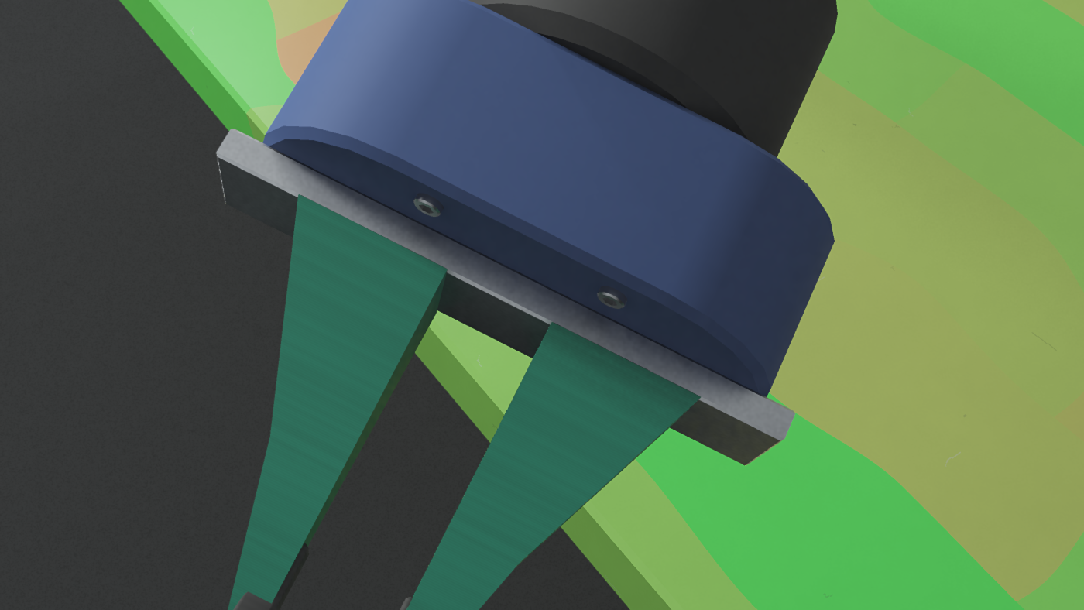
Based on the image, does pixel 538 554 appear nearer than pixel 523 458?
No

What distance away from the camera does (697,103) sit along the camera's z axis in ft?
0.785

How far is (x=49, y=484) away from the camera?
1223 millimetres

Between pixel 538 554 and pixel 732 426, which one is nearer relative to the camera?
pixel 732 426

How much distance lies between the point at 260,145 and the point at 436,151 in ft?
0.114

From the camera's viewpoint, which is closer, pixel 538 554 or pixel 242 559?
pixel 242 559

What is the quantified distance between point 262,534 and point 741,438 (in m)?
0.084

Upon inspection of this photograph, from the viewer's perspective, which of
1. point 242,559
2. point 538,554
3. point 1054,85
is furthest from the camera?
point 538,554

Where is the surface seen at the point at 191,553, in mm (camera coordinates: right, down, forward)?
(-294, 208, 1184)

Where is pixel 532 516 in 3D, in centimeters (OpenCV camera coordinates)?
(-0.2, 3.5, 23.4)

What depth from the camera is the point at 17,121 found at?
1496mm

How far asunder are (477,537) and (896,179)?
297 mm

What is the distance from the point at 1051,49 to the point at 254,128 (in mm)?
296

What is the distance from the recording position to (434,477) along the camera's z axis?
1.233m

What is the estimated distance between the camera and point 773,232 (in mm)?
237

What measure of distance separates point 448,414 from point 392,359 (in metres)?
1.042

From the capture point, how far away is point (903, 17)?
53.8 cm

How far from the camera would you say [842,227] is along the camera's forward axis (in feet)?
1.548

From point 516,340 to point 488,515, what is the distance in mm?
37

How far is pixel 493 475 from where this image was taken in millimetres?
235

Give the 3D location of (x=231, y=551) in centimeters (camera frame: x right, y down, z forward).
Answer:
(-26.1, 20.7, 118.5)

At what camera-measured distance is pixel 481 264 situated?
243 mm

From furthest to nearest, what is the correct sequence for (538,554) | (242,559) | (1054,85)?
(538,554), (1054,85), (242,559)
